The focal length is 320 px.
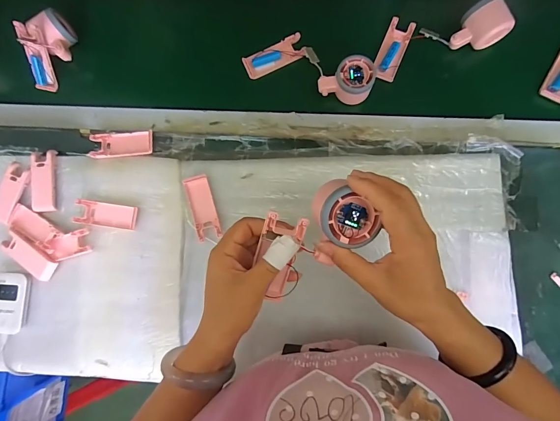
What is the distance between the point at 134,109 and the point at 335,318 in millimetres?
483

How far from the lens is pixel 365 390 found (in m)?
0.259

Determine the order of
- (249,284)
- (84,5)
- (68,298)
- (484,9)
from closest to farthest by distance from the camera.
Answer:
1. (249,284)
2. (484,9)
3. (68,298)
4. (84,5)

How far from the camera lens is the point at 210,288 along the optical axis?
30.3cm

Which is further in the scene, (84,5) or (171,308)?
(84,5)

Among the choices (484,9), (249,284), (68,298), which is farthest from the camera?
(68,298)

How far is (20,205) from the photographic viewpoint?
54.5 cm

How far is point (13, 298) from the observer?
0.528 m

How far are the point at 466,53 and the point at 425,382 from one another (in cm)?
50.8

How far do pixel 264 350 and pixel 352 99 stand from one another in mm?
423

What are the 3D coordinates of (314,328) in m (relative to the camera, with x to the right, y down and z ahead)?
(0.053, 0.183, 0.506)

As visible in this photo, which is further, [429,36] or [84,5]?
[84,5]

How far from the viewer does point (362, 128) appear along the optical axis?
0.524 metres

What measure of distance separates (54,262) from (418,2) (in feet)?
2.714

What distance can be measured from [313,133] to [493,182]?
0.280m

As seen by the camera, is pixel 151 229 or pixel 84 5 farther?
pixel 84 5

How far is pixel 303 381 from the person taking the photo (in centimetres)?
27.9

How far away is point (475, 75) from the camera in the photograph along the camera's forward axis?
521mm

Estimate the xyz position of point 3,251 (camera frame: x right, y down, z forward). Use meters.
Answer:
(-0.460, 0.067, 0.541)

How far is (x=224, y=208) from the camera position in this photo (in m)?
0.528

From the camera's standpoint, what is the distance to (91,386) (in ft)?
3.353

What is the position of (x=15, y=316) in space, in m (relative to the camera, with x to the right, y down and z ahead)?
(-0.428, 0.172, 0.526)

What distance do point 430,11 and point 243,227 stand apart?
65.1 centimetres
